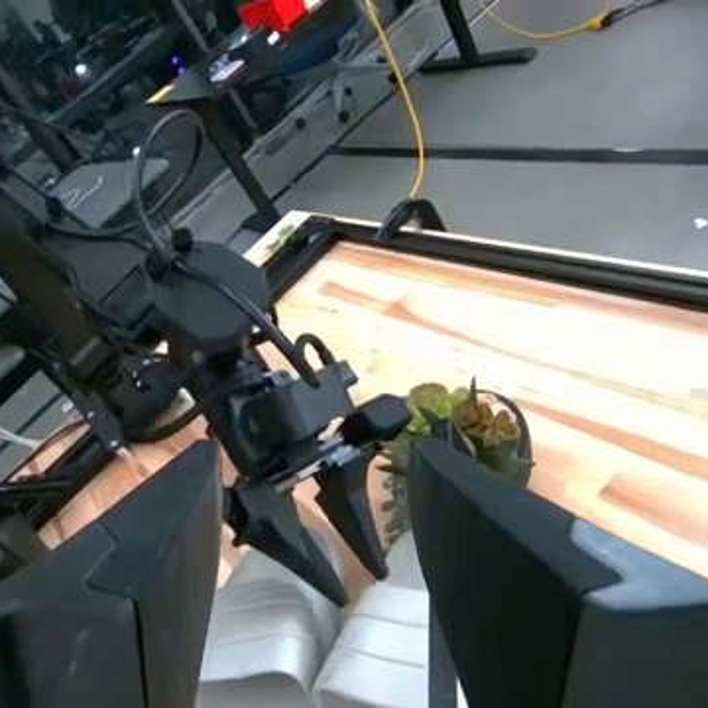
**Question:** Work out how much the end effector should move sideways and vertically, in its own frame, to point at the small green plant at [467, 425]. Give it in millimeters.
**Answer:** Right by 131 mm / down by 146 mm

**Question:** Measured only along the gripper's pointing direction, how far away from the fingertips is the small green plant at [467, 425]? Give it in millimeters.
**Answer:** About 301 mm

